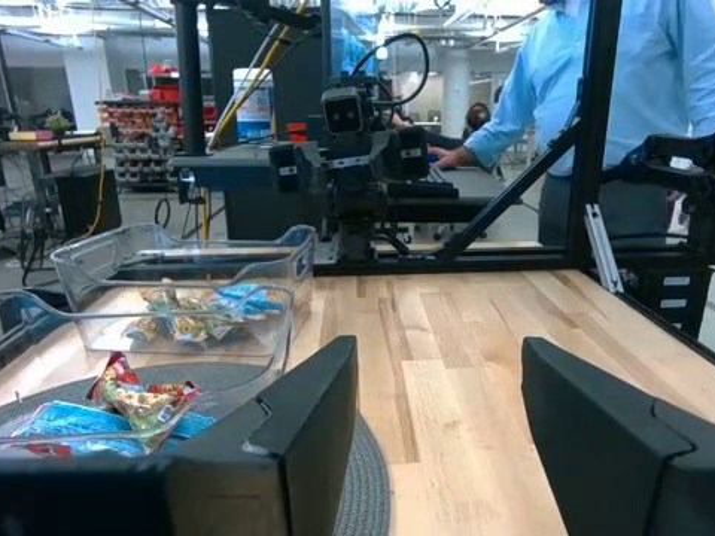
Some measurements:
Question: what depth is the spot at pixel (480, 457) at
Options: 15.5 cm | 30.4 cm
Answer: 30.4 cm

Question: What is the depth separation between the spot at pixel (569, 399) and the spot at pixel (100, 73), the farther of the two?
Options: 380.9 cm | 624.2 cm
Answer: 380.9 cm

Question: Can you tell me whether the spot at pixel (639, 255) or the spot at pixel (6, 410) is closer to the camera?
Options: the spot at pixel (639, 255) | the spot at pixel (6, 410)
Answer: the spot at pixel (6, 410)

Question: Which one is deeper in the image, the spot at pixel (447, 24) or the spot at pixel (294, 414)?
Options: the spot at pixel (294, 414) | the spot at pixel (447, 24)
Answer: the spot at pixel (447, 24)

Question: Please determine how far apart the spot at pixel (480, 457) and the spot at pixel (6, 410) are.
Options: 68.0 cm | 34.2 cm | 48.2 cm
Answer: 34.2 cm

